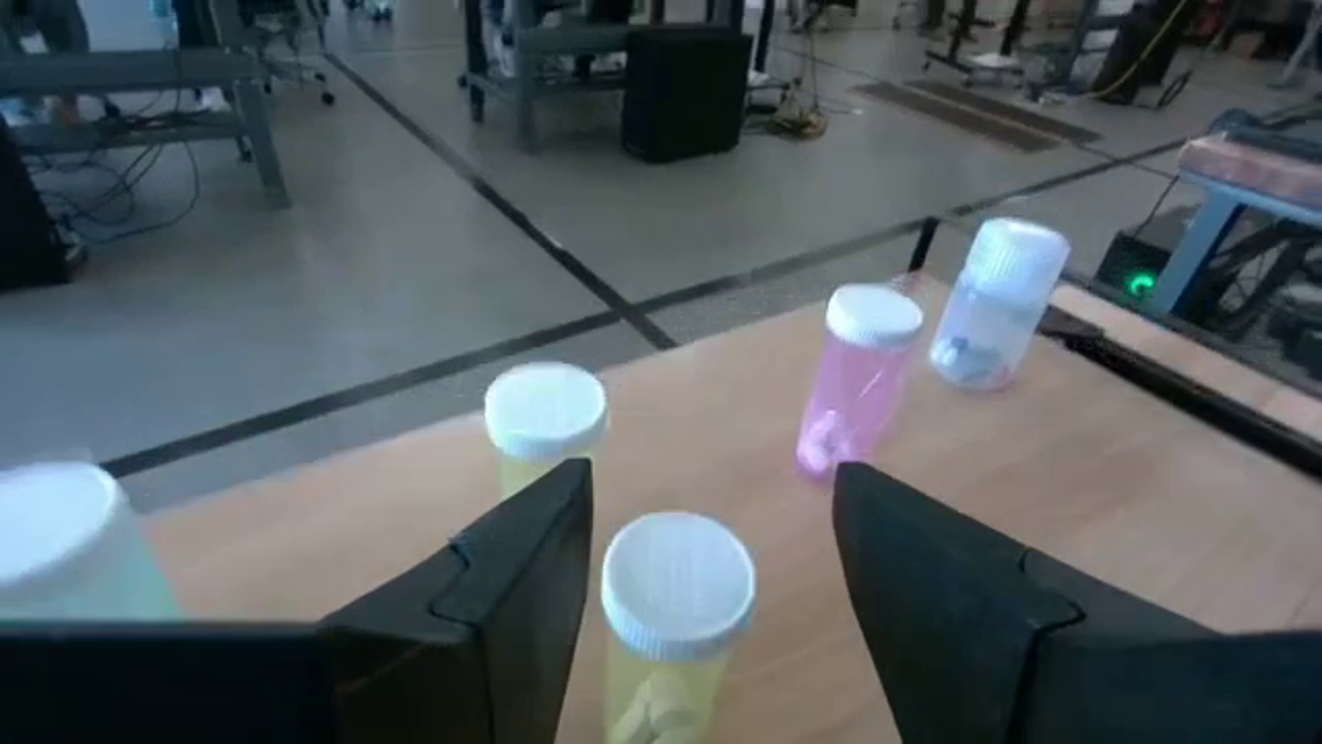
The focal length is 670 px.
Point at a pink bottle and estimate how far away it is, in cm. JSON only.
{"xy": [874, 317], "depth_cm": 19.6}
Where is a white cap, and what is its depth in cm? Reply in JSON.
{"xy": [676, 575], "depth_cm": 11.5}
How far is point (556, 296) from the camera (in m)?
2.092
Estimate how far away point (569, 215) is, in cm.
260.1
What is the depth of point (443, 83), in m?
3.621
